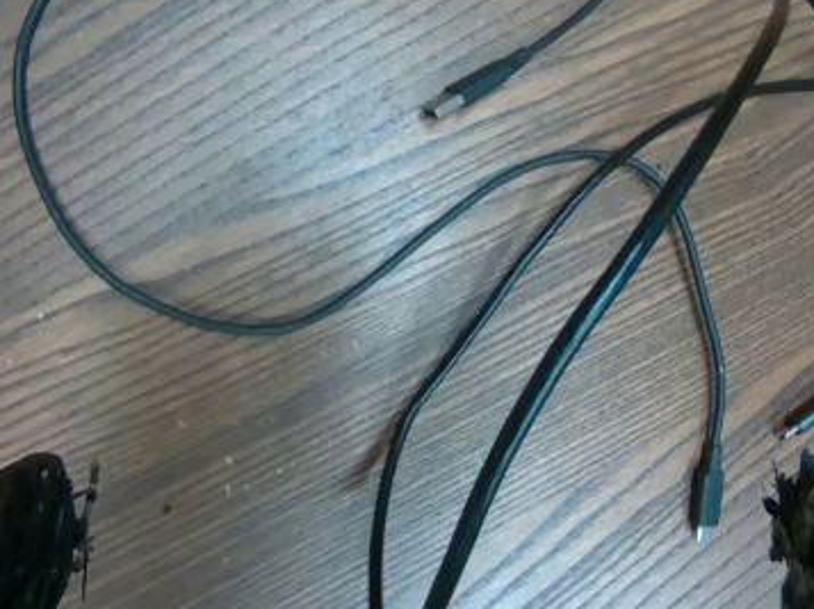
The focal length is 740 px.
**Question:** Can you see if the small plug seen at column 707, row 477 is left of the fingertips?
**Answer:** No

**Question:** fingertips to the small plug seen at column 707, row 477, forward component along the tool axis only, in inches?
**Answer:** 6.5 inches ahead.

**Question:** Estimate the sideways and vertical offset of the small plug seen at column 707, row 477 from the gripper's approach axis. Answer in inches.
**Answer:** It's 4.4 inches right and 6.1 inches down in the gripper's frame.

